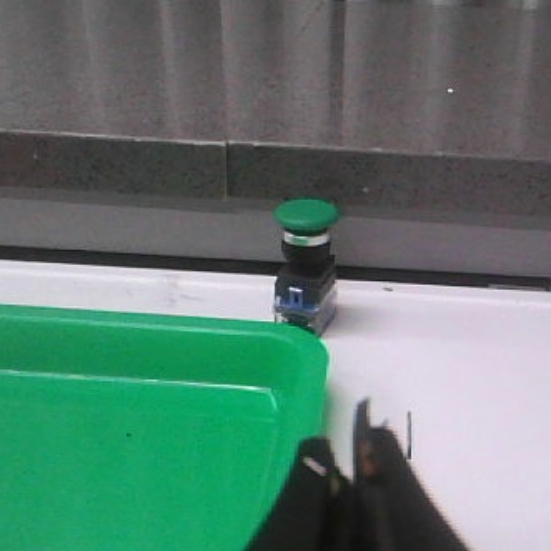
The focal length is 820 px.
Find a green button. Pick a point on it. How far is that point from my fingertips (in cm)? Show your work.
Where the fingertips would meet: at (355, 498), depth ≈ 11.7 cm
Green button: at (300, 217), depth ≈ 46.8 cm
Forward = object depth − fingertip depth = 46.8 − 11.7 = 35.1 cm
Right of the fingertips ≈ -2.2 cm
Down from the fingertips ≈ -6.4 cm
Total distance = √(forward² + right² + down²) = √(35.1² + (-2.2)² + (-6.4)²) = 35.7 cm
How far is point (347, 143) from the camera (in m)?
0.525
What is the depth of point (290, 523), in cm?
8.7
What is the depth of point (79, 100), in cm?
59.7
